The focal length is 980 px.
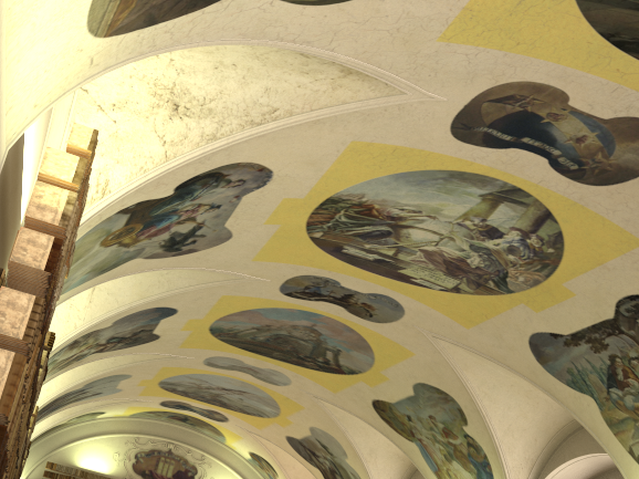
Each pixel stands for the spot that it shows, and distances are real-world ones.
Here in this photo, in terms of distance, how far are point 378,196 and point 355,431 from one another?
14210 millimetres

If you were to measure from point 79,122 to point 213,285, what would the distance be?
303 inches

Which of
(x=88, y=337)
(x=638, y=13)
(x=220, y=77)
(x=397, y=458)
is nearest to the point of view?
(x=638, y=13)

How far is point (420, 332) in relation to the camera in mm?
19218

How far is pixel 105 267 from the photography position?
583 inches

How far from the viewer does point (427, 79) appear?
10.8 metres

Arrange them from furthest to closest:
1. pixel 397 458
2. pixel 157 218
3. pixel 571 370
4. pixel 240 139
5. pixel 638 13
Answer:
pixel 397 458 → pixel 571 370 → pixel 157 218 → pixel 240 139 → pixel 638 13

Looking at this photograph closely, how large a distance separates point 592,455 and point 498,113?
10277 mm

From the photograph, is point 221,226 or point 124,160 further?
point 221,226

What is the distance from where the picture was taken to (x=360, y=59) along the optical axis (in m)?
10.3

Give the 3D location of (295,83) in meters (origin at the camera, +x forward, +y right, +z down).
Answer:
(11.02, -0.27, -1.71)

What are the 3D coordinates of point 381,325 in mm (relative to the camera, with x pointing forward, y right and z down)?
(19728, 1256, 1740)

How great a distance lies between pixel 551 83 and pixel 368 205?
4281 mm

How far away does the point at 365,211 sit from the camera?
582 inches

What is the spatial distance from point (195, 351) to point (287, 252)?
8.72 m

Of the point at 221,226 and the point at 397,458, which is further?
the point at 397,458

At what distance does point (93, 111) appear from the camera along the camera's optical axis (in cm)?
1120

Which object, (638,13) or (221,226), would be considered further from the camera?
(221,226)

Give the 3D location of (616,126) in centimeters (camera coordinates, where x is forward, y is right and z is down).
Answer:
(1135, 335, -126)

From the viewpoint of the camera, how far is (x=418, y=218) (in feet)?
48.5

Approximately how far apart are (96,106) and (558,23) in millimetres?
5054

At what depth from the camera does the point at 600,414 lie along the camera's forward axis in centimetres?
1702

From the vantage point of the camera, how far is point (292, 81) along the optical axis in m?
11.0
